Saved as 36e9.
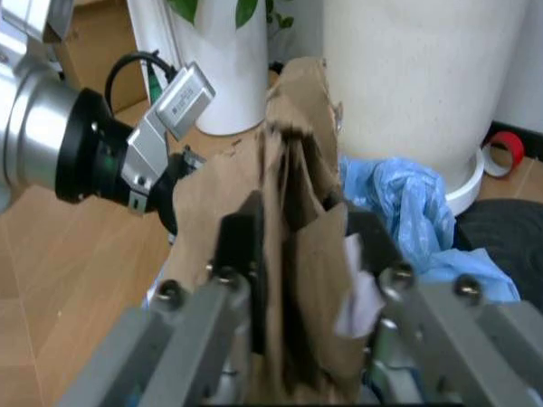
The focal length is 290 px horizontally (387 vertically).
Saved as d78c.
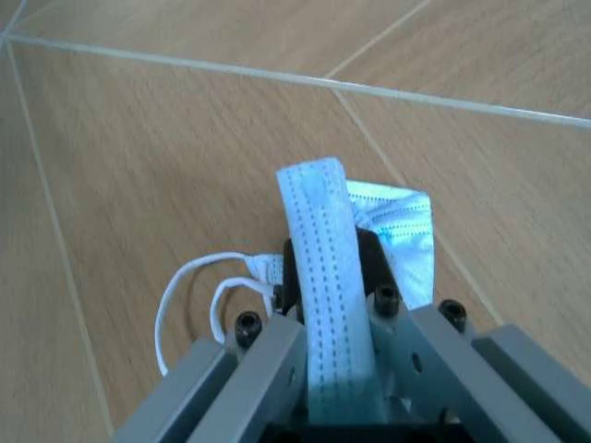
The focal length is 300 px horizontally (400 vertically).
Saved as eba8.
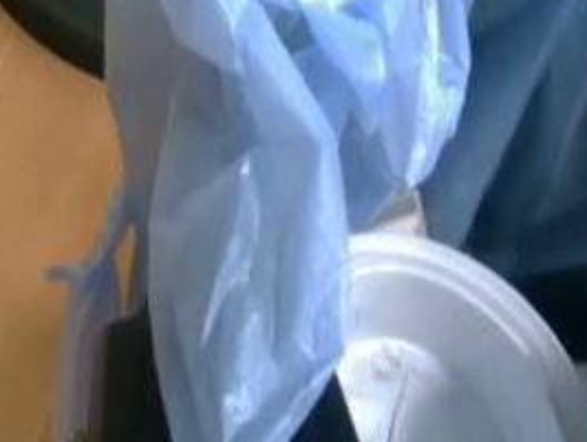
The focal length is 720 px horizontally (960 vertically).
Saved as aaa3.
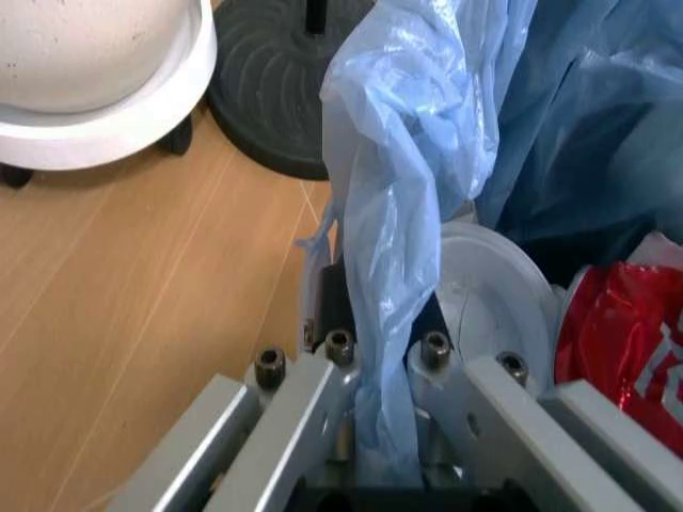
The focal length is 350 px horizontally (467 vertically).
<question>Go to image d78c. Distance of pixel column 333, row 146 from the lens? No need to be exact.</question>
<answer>16cm.</answer>
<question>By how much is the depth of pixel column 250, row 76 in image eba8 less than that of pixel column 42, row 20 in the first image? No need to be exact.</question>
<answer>11cm.</answer>
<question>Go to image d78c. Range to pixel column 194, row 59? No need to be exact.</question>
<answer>18cm.</answer>
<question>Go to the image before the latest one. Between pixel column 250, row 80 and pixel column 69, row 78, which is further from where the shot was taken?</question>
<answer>Pixel column 69, row 78.</answer>
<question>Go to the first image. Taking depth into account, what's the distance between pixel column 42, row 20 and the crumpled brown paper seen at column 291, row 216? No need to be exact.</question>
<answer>20cm.</answer>
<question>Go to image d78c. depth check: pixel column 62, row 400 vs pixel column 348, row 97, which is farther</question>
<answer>Pixel column 348, row 97.</answer>
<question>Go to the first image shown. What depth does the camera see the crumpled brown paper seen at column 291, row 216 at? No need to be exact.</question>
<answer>12cm.</answer>
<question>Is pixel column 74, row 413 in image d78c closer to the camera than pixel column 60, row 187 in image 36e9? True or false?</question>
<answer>True.</answer>
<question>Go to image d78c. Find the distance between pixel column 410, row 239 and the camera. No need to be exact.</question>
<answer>13cm.</answer>
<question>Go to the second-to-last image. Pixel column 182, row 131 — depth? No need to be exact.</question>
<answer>9cm.</answer>
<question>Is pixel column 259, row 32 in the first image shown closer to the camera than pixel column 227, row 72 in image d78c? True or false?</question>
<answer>False.</answer>
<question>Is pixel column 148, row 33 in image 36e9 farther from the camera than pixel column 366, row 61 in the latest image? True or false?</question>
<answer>True.</answer>
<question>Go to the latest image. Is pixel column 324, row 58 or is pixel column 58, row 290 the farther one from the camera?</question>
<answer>Pixel column 324, row 58.</answer>
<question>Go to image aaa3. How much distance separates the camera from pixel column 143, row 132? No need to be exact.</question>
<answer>49cm.</answer>
